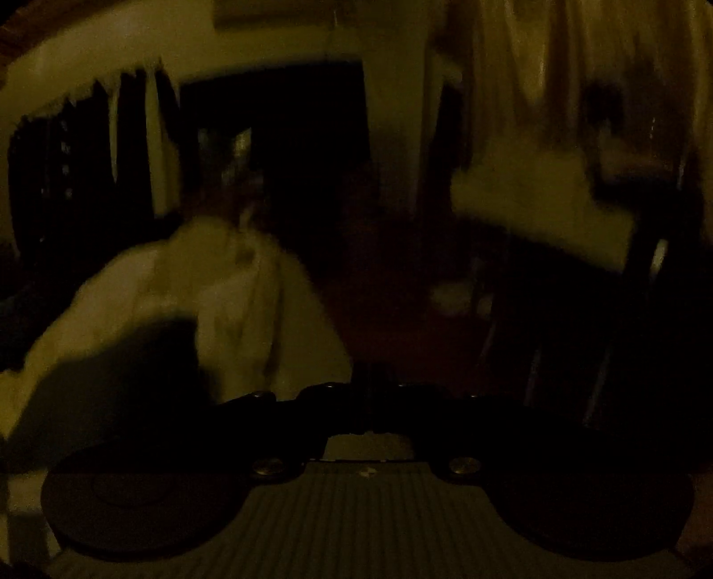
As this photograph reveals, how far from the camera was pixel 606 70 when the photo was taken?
2.145 ft

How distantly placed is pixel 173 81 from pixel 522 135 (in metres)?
1.969

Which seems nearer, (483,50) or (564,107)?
(564,107)

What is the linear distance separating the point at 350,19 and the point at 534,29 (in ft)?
4.621

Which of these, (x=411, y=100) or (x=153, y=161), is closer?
(x=153, y=161)

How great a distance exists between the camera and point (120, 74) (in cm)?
119.9

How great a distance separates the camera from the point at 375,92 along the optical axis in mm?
1742

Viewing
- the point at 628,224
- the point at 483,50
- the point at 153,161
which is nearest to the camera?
the point at 628,224

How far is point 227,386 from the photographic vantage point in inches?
13.21

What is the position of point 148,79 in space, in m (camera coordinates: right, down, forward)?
(-1.215, -1.201, 1.293)

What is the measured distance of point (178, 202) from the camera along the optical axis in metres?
1.593

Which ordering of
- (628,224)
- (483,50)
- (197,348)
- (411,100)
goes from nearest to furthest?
(197,348) < (628,224) < (483,50) < (411,100)

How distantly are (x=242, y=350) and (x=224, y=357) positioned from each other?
60 millimetres

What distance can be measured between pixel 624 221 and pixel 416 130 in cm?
157.5

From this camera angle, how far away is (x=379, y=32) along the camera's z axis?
5.473ft

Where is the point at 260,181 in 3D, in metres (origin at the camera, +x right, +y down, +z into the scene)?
(-0.550, -0.596, 1.641)

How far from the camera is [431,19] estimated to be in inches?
54.24

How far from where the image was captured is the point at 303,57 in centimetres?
160.0

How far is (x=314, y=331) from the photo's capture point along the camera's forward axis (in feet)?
2.120

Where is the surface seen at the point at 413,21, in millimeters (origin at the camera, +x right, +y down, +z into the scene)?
(286, -1619, 1484)

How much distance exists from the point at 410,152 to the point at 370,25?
3.117ft

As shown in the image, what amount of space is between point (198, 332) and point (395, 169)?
1.694 metres

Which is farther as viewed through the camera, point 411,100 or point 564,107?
point 411,100
